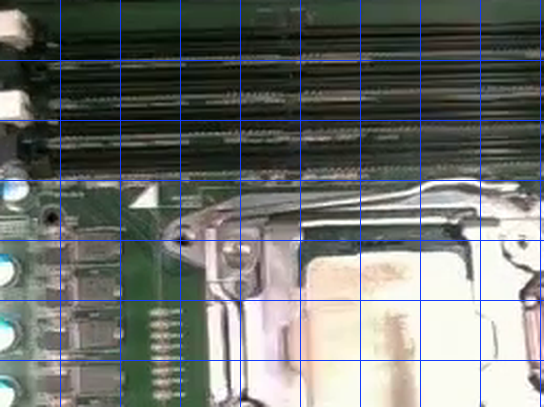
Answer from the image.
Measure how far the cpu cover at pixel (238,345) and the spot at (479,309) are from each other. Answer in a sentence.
The distance is about 0.058m.
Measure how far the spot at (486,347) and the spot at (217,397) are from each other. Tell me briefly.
Somewhere around 0.064m.
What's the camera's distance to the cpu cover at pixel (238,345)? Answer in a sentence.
The cpu cover at pixel (238,345) sits about 0.196m away.
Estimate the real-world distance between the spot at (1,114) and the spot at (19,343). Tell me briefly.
Around 0.054m, point to point.
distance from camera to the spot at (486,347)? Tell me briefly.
Approximately 0.201m.
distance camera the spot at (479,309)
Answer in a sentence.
The camera is 0.203m from the spot at (479,309).
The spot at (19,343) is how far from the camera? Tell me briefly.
Approximately 0.193m.
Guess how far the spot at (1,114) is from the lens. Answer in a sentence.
It's about 0.186m away.
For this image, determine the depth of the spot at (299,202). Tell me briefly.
0.207m or so.
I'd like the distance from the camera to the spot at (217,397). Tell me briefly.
0.194m or so.
